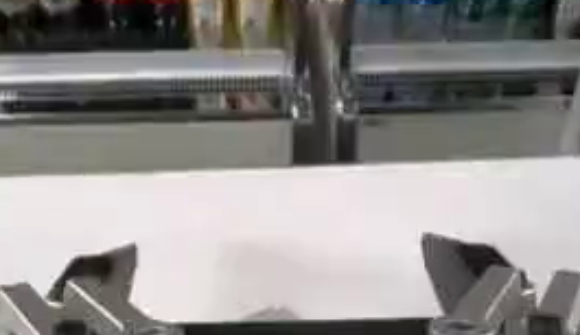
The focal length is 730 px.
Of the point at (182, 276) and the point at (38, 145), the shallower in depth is the point at (182, 276).
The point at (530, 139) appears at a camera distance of 45.0 inches.
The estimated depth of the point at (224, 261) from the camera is 10.4 inches.
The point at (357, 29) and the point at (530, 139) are 12.7 inches apart.
